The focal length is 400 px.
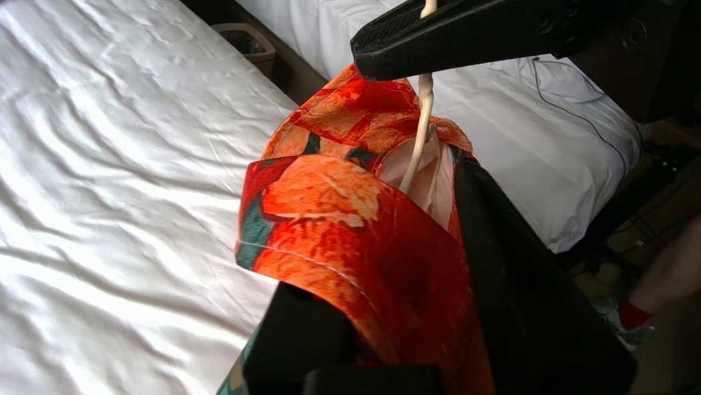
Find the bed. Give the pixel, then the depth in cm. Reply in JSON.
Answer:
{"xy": [96, 151], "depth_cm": 55.5}

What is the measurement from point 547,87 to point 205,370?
116.1cm

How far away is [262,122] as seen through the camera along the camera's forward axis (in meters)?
0.685

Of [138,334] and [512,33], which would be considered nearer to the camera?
[512,33]

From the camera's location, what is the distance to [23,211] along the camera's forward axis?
1.541ft

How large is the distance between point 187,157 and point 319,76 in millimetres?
874

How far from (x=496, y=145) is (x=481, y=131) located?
55 mm

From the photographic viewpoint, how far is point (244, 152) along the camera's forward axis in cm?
62.5

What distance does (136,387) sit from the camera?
1.259 ft

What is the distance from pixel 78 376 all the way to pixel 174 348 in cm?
8.1

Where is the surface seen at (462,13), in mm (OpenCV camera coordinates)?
(38, -62, 134)

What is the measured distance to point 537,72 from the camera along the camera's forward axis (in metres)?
1.162

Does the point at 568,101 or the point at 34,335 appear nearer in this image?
the point at 34,335

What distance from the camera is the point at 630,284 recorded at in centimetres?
149.8

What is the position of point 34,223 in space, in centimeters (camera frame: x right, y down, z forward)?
(-35.3, 2.9, 46.4)

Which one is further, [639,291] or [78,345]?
[639,291]

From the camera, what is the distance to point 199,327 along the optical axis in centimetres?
43.5

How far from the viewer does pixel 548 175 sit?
1.022 meters
